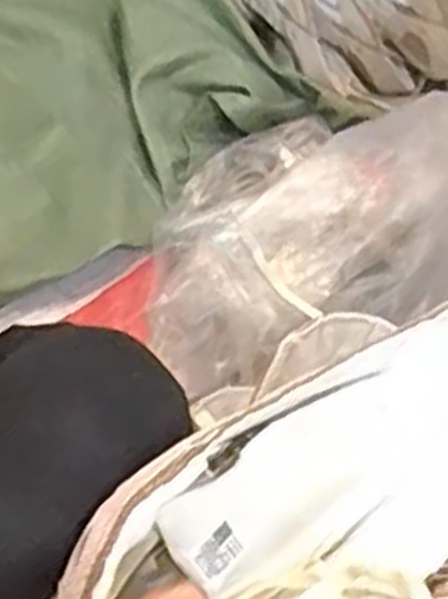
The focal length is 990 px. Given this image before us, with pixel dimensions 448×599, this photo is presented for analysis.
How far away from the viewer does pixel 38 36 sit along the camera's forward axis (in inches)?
41.87

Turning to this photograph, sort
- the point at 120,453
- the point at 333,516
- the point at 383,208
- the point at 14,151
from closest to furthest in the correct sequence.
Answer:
the point at 120,453, the point at 333,516, the point at 383,208, the point at 14,151

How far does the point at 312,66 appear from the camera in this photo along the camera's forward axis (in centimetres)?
104.5

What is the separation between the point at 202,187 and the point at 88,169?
11.6 centimetres

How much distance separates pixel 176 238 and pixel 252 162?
0.12 meters

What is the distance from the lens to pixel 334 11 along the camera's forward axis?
1042mm

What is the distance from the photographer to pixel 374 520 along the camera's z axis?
1.495ft

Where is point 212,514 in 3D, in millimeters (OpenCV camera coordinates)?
(-5, 94, 436)

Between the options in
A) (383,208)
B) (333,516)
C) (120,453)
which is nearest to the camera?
(120,453)

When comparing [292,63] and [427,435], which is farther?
[292,63]

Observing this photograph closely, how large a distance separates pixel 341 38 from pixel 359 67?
0.141 feet

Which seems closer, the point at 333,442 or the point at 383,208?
the point at 333,442

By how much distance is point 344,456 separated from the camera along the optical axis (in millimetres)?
456

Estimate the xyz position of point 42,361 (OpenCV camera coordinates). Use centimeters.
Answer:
(-8.0, 2.7, 43.1)

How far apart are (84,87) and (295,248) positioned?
31.8cm

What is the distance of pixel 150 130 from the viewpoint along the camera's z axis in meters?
1.00

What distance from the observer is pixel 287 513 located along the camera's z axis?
455 millimetres

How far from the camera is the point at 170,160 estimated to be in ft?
3.26

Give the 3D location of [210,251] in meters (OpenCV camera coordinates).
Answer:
(-0.011, -0.040, 0.832)

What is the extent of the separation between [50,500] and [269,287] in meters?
0.49

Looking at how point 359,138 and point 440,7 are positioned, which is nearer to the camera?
point 359,138

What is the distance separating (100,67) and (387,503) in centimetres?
71.9

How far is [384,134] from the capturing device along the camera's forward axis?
91.7 cm
